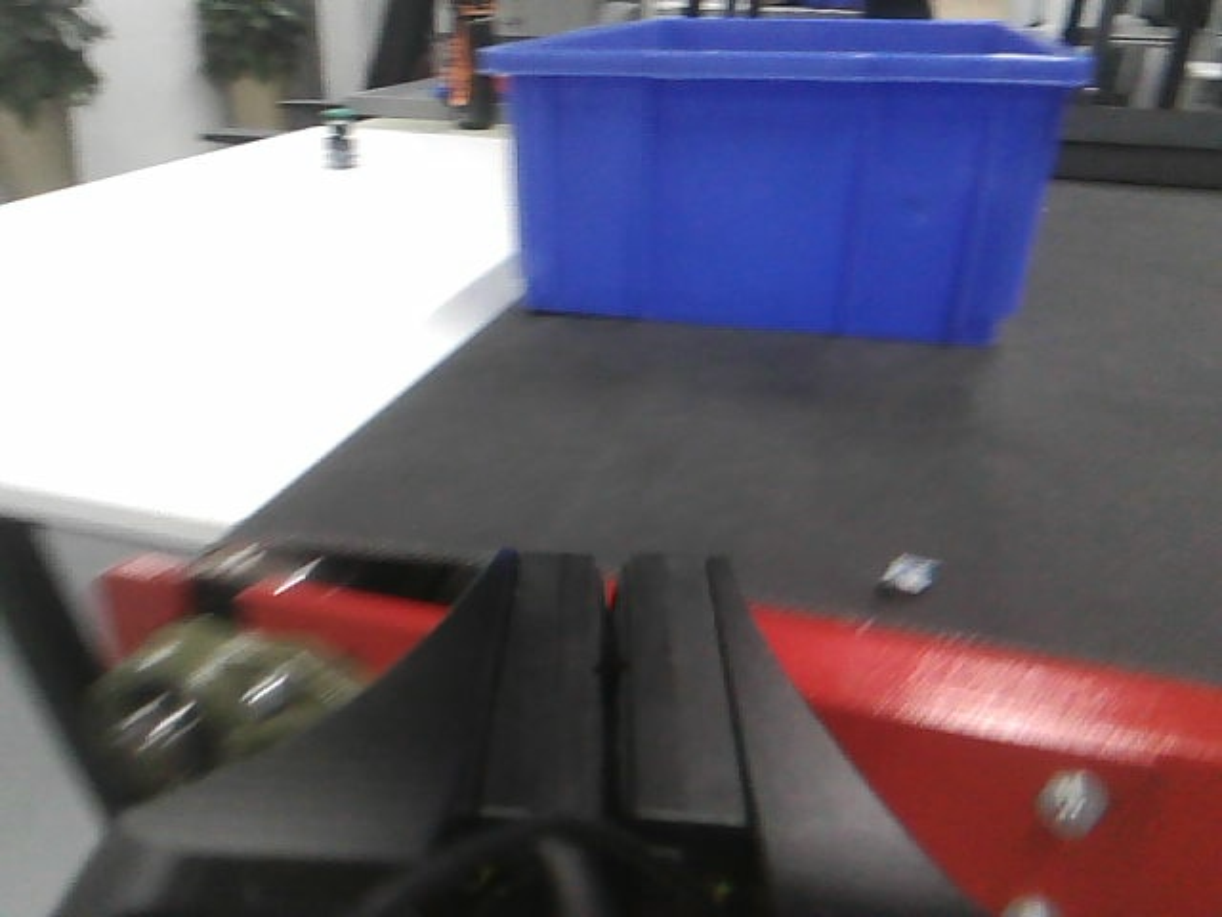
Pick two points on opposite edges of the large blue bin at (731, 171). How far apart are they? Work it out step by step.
True span: about 32.0 cm
Opposite edges: (517, 162), (1044, 186)
Span in the image = sqrt((1044 - 517)^2 + (186 - 162)^2) = 528 px
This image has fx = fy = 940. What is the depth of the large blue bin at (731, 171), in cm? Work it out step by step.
Depth = focal length * true span / span in the image = 940 * 32.0 / 528 = 57.0 cm
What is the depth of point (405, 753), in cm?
7.6
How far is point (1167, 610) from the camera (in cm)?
36.1
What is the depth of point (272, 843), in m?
0.064
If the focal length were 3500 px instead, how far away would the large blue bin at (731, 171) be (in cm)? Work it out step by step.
Depth = focal length * true span / span in the image = 3500 * 32.0 / 528 = 212.1 cm
